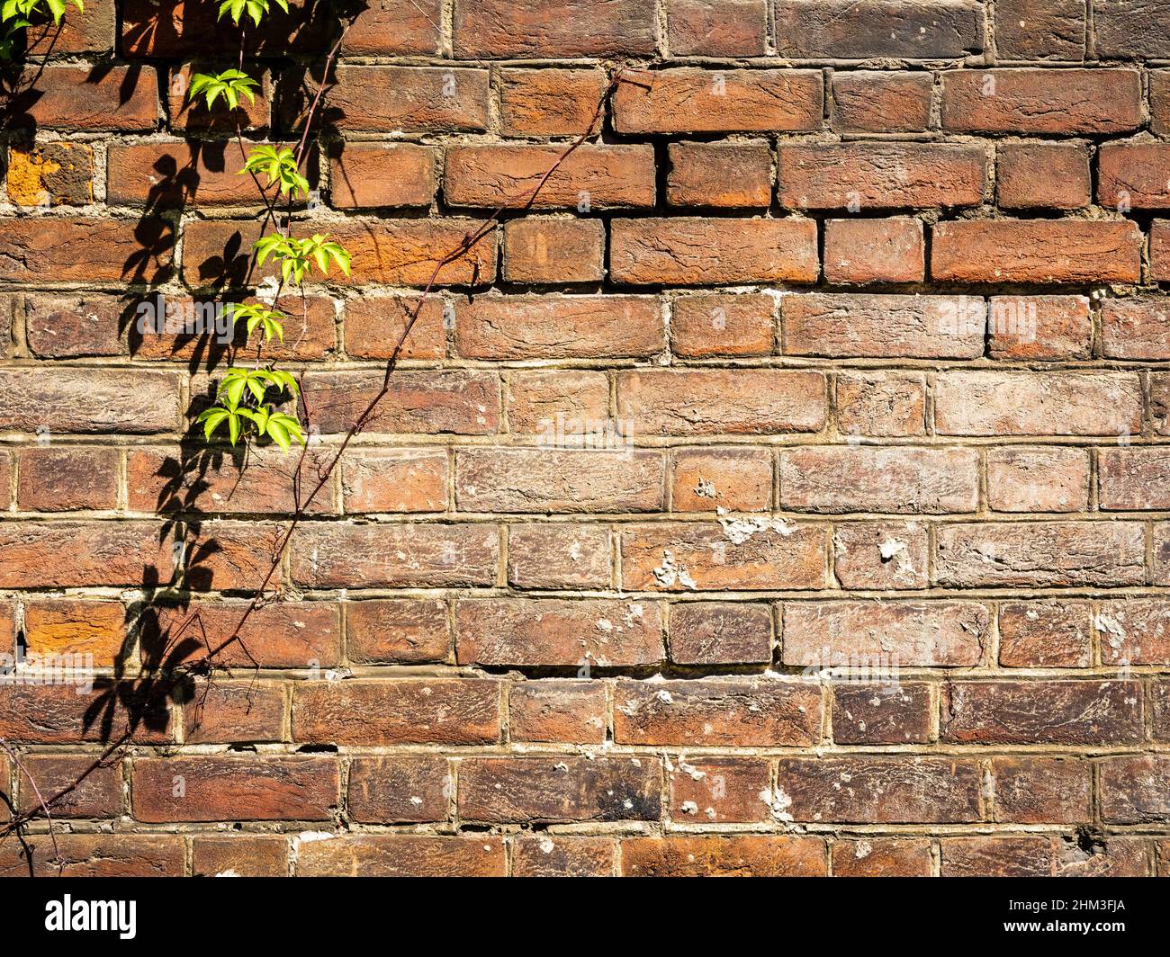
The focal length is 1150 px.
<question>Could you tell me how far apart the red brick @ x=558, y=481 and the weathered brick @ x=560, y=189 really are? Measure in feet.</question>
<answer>1 foot.</answer>
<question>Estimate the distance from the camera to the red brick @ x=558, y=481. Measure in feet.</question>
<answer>5 feet.</answer>
